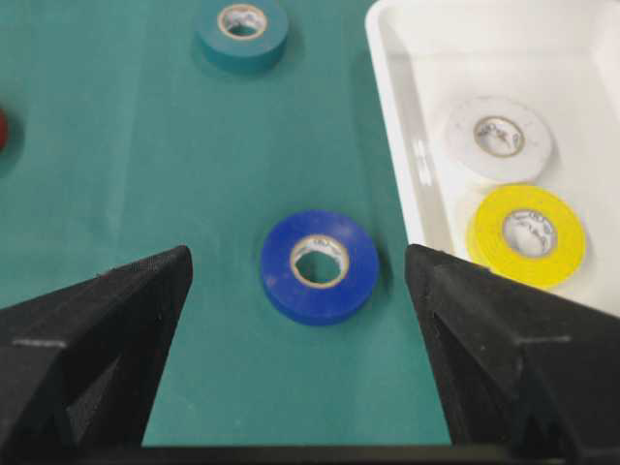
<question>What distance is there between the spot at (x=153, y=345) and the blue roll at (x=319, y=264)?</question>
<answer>27.8 centimetres</answer>
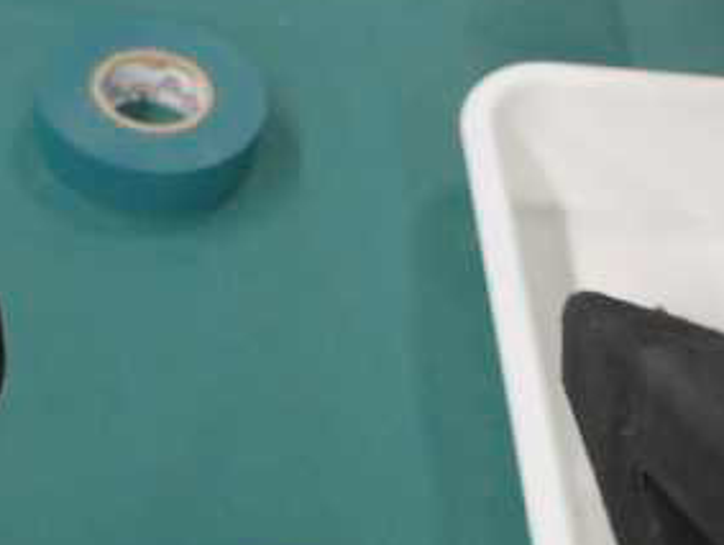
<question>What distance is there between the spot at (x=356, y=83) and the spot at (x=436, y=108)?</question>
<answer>2.7 centimetres</answer>
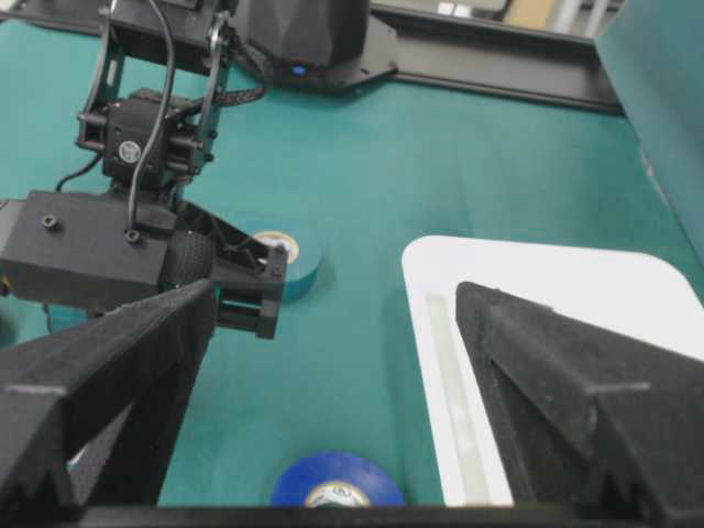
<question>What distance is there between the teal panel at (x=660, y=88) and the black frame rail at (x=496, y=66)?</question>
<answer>20.7 centimetres</answer>
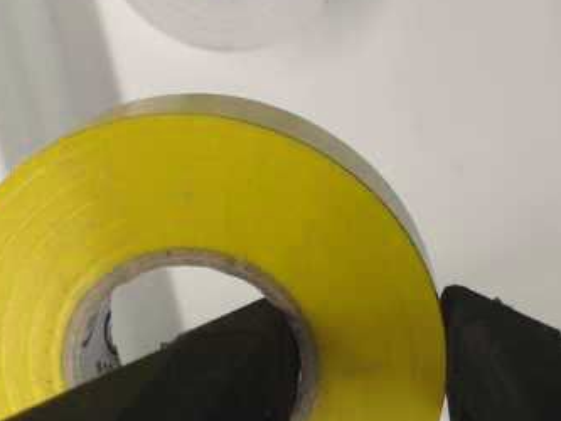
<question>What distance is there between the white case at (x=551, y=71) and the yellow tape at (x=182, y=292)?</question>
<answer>14.1 centimetres</answer>
